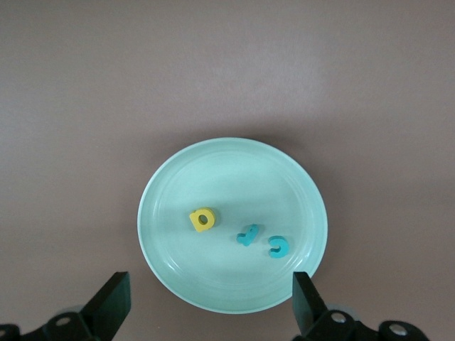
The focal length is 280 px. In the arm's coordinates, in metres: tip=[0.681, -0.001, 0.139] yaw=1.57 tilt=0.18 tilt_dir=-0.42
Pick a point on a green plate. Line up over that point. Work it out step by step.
Green plate: at (170, 185)
Going straight down, the gripper lands at: (229, 198)
Offset right in the picture ≈ -0.062 m
Offset up in the picture ≈ 0.017 m
Picture right, in the arm's axes = (cos(yaw), sin(yaw)) = (cos(1.57), sin(1.57)) = (0.001, 1.000)
Picture up, in the arm's axes = (-sin(yaw), cos(yaw)) = (-1.000, 0.001)
Move = offset right × picture right + offset up × picture up = -0.062 × (0.001, 1.000) + 0.017 × (-1.000, 0.001) = (-0.017, -0.062) m
New position = tip + move = (0.681, -0.001) + (-0.017, -0.062) = (0.664, -0.063) m
Distance to move = √((-0.017)² + (-0.062)²) = 0.064 m
Lined up already (within 0.02 m)? 0.064 ≥ 0.02, so no
